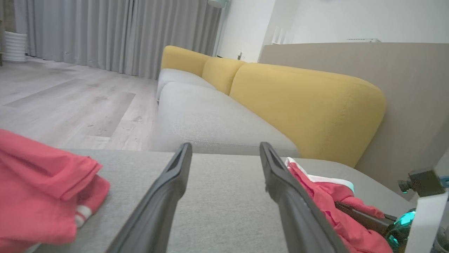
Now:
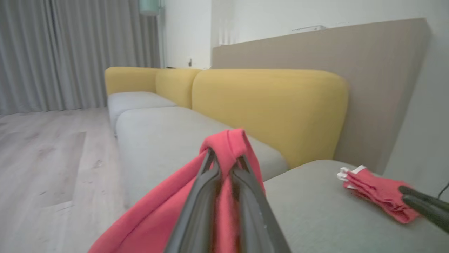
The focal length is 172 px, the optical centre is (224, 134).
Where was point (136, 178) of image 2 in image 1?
[165, 123]
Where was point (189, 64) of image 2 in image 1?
[238, 57]
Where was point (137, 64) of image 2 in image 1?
[193, 49]
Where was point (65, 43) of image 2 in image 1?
[139, 17]
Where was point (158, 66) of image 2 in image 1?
[210, 54]
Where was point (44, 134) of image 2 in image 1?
[103, 87]
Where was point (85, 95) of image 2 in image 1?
[142, 65]
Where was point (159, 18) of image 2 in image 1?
[223, 10]
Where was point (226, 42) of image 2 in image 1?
[278, 42]
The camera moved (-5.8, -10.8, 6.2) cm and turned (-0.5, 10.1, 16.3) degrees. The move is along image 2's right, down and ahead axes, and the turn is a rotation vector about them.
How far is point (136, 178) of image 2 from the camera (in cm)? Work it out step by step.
Match in image 1: (165, 123)
Lens distortion: small
Corrected for the turn = (165, 123) rotated by (0.5, -10.1, -16.3) degrees = (128, 143)
Parallax in y = 143 - 178 = -35 px
Pixels from centre = 143 - 134 = 9 px
Depth = (focal length × move down - pixels from centre × move ahead) / parallax = (172 × (-10.8) - 9 × 6.2) / (-35) = (-1857.6 - 55.8) / (-35) = -1913.4 / (-35) = 54.7 cm
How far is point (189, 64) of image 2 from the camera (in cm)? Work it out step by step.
Match in image 1: (238, 57)
Lens distortion: small
Corrected for the turn = (238, 57) rotated by (0.5, -10.1, -16.3) degrees = (185, 58)
Parallax in y = 58 - 64 = -6 px, too small to triangulate
Estimated depth ≈ 213.3 cm
